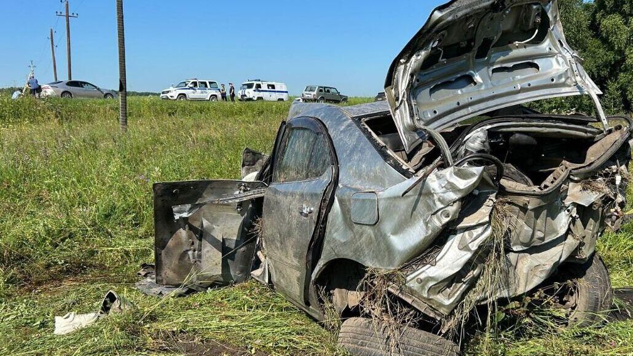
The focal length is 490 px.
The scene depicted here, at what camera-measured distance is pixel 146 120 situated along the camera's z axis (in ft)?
51.5

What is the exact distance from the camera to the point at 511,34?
11.1 ft

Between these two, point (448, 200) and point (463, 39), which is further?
point (463, 39)

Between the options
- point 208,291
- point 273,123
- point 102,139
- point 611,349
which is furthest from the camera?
point 273,123

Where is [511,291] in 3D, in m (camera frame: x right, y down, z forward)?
(1.11, 0.65, 2.82)

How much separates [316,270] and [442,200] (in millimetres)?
1083

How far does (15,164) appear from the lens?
779 centimetres

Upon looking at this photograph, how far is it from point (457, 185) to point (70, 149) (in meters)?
8.51

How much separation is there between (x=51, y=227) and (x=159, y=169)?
7.86 ft

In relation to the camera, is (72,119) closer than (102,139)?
No

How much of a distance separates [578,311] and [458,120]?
158 cm

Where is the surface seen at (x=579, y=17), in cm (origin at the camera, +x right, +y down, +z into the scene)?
(786, -480, 1477)

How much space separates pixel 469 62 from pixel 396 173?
1039 mm

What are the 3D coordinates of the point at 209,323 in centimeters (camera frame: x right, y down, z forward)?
(-82, 111, 376)

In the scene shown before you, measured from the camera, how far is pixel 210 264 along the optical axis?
4328 millimetres

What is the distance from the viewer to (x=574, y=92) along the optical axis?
3391 mm

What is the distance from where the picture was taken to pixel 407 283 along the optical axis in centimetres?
264

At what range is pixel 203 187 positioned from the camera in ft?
14.3

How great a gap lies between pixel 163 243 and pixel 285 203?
1.38 metres

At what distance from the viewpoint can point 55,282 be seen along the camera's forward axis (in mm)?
4965

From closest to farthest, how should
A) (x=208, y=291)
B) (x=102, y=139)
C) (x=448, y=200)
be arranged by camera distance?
(x=448, y=200), (x=208, y=291), (x=102, y=139)

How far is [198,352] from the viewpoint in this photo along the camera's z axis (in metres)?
3.45
